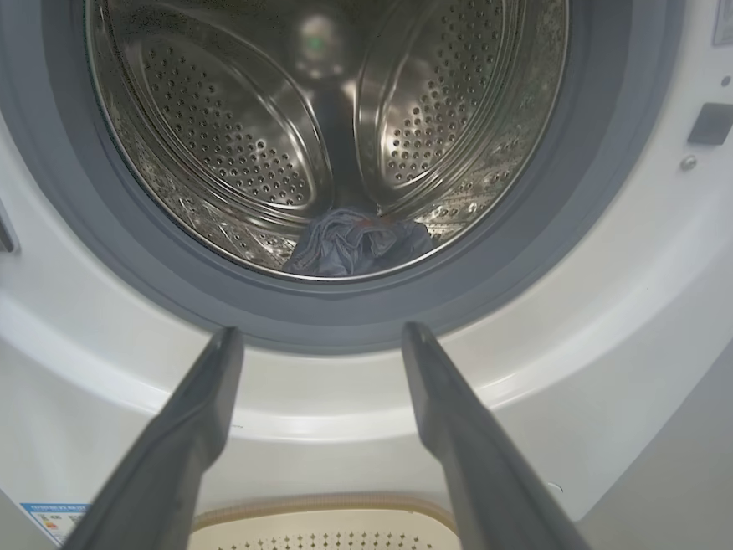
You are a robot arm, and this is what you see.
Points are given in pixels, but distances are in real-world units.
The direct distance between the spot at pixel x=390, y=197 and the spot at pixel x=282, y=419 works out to 35 centimeters.
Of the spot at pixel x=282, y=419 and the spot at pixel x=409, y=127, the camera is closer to the spot at pixel x=282, y=419.
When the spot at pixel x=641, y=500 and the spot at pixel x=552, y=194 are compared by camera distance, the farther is the spot at pixel x=641, y=500.
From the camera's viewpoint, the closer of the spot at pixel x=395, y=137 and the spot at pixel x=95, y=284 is the spot at pixel x=95, y=284.
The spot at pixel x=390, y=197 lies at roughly 57 centimeters from the camera.
